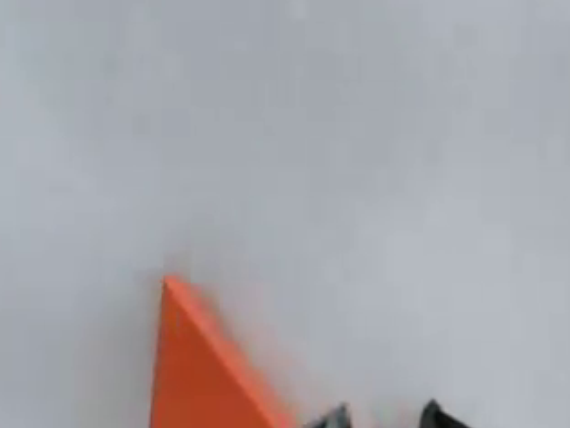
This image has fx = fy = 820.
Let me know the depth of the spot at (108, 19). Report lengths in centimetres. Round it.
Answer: 17 centimetres
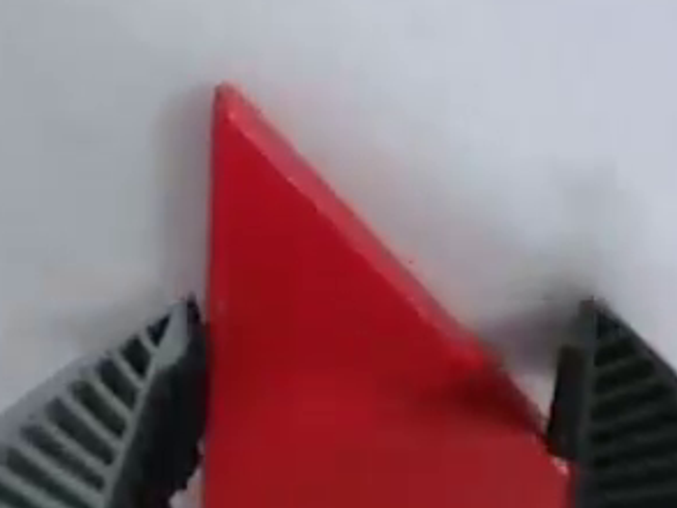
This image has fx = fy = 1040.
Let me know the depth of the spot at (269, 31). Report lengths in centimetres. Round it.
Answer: 12 centimetres
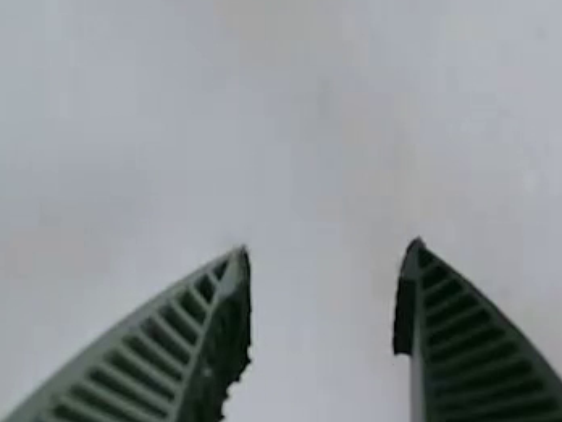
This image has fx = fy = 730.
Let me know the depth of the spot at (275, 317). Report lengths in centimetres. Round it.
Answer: 25 centimetres
